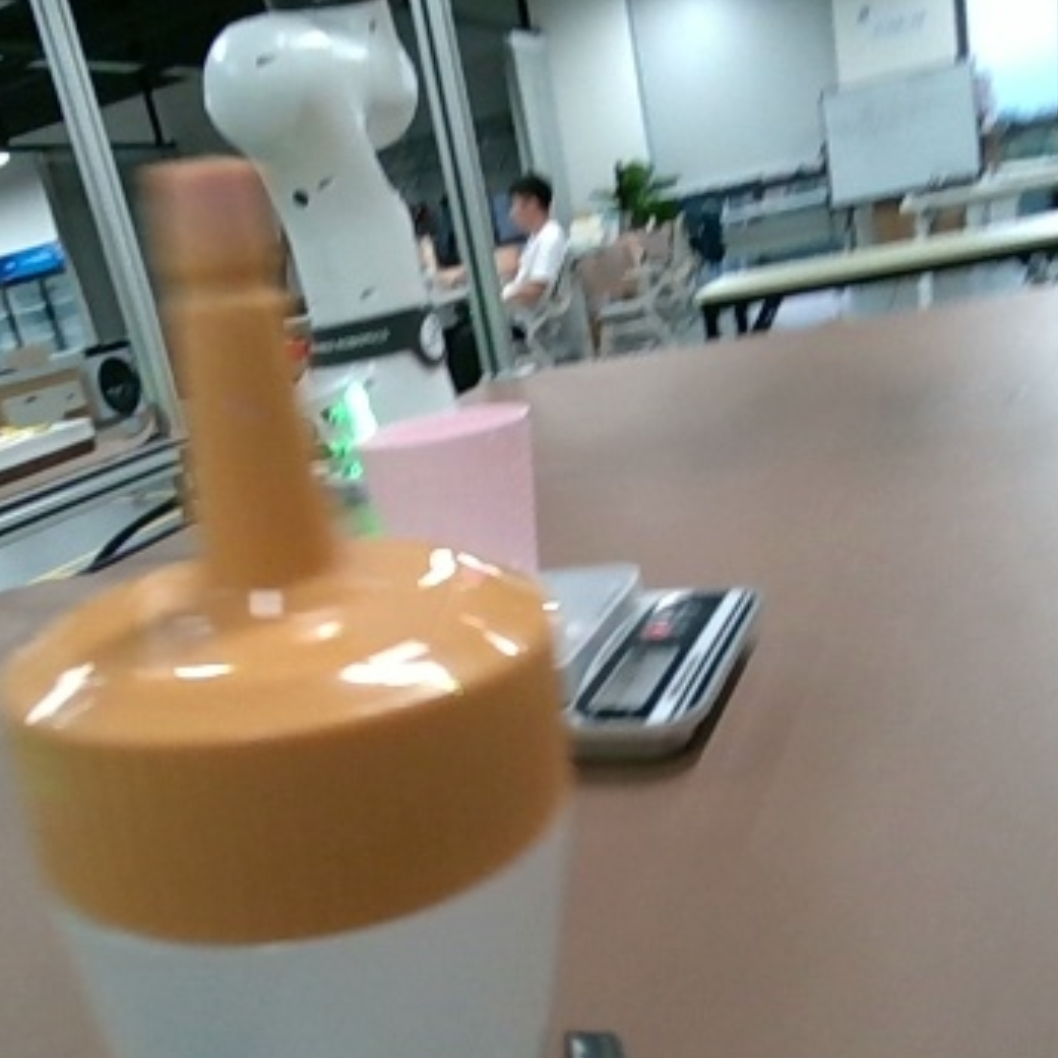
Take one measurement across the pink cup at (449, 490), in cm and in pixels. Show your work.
Real span ≈ 6.7 cm
Edge pixels: (369, 495), (530, 486)
Apparent span = √((530 − 369)² + (495 − 486)²) = 161 px
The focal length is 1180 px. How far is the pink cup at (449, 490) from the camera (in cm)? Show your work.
Distance from the camera = focal length × real span ÷ apparent span = 1180 × 6.7 ÷ 161 = 49.1 cm
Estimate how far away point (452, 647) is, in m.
0.10
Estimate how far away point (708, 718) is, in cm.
45.8
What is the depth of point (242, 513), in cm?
10.0
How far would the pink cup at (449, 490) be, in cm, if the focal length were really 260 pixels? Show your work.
Distance from the camera = focal length × real span ÷ apparent span = 260 × 6.7 ÷ 161 = 10.8 cm
